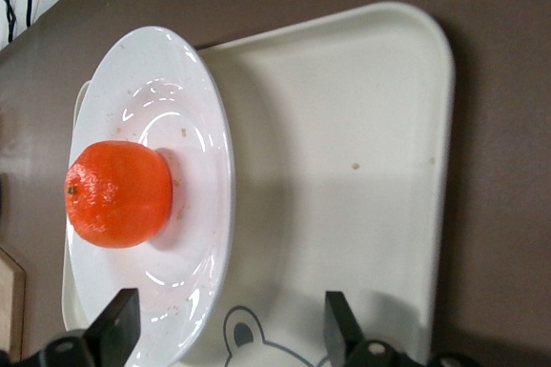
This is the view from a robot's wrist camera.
Looking down the gripper's axis, how far ahead of the tips is the orange at column 118, row 193? Answer in cm.
Answer:
About 6.8 centimeters.
Looking down the gripper's axis, how far ahead of the tips is the white plate at column 156, row 100? Answer in cm.
Answer:
About 11.4 centimeters.
Looking down the gripper's axis, how far ahead of the tips is the cream tray at column 352, row 130? Answer in cm.
Answer:
About 1.4 centimeters.
In which direction and by how much should the end effector translate sideways to align with the white plate at column 156, row 100? Answer in cm.
Answer:
6.2 centimeters to the left.
Where's the orange at column 118, row 193 relative to the claw, left or right?
Answer:
Left.
What's the left-right separation from the fingertips to the cream tray at column 352, row 130? Answer in cm.
Answer:
5.4 centimeters to the right.
For the gripper to line up with the white plate at column 156, row 100, what vertical move in the tool frame is needed? Answer in cm.
Answer:
9.7 centimeters up.
